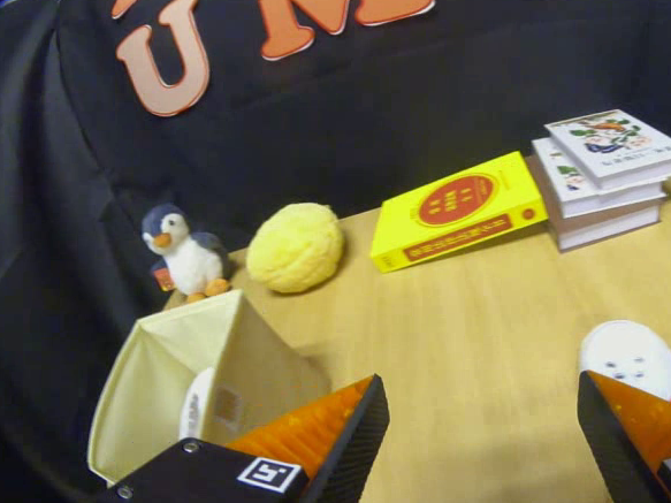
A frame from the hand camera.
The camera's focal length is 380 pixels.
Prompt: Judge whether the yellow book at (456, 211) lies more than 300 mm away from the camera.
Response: yes

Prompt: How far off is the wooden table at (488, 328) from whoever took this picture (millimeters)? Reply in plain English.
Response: 378 mm or so.

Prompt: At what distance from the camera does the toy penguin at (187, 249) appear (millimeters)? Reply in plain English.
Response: 738 mm or so.

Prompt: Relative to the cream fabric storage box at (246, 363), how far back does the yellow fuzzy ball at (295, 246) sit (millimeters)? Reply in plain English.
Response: I'd say 266 mm.

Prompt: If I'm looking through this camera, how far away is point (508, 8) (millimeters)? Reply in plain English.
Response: Depth: 511 mm.

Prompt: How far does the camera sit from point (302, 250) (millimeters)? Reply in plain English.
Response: 579 mm from the camera.

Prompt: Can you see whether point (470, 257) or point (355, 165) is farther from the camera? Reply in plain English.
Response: Point (355, 165) is further.

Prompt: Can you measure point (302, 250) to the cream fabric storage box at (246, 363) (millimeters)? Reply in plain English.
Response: I'd say 290 mm.

